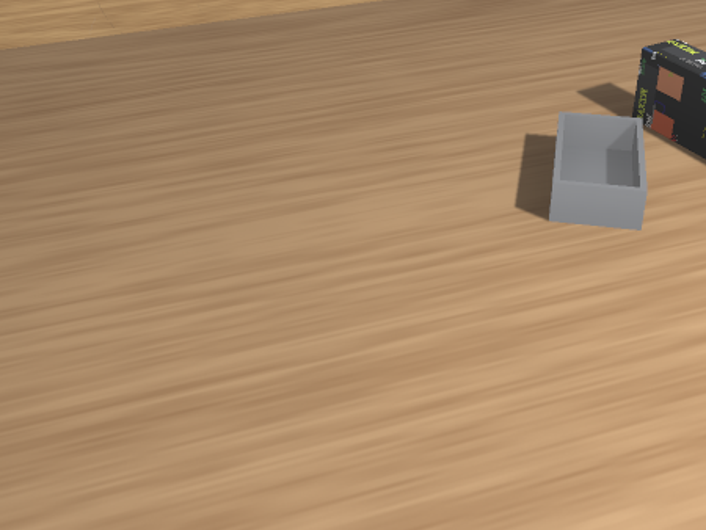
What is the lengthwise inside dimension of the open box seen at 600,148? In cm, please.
~7.2 centimetres

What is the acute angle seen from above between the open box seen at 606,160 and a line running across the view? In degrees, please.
~78 degrees

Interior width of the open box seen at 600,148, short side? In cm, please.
~3.7 centimetres

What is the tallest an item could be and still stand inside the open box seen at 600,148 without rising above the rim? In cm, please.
~1.8 centimetres

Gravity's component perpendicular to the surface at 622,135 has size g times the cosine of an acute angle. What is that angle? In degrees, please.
~90 degrees

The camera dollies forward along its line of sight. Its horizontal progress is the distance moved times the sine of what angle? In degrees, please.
~56 degrees

